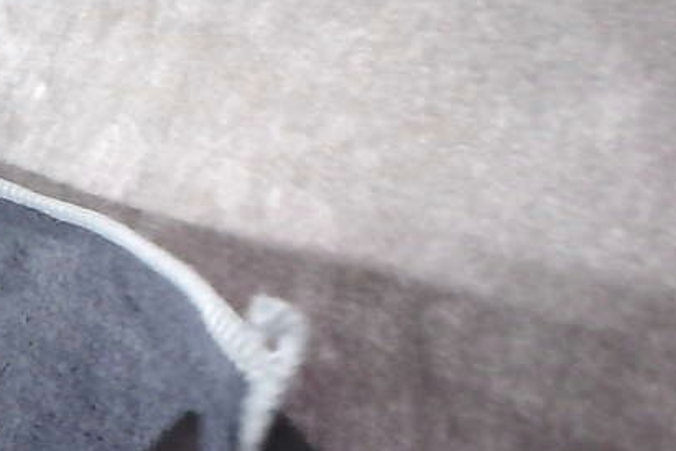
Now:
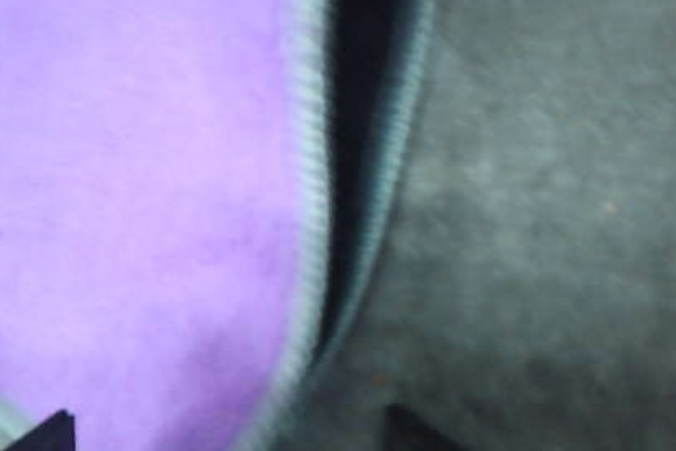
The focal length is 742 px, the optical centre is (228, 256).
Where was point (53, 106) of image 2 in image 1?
out of view
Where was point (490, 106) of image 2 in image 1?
out of view
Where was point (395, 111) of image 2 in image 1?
out of view
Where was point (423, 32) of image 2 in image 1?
out of view
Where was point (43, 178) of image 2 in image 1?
out of view
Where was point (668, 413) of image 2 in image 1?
out of view
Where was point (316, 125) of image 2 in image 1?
out of view
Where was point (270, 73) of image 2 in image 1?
out of view
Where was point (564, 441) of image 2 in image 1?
out of view
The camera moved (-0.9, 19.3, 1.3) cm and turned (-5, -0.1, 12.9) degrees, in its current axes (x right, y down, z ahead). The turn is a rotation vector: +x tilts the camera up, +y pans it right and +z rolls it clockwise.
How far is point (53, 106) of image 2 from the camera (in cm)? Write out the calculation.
In image 1: out of view, so can't triangulate
Depth by eye ≈ 18.2 cm
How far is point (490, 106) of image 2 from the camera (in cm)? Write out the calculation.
In image 1: out of view, so can't triangulate
Depth by eye ≈ 12.0 cm
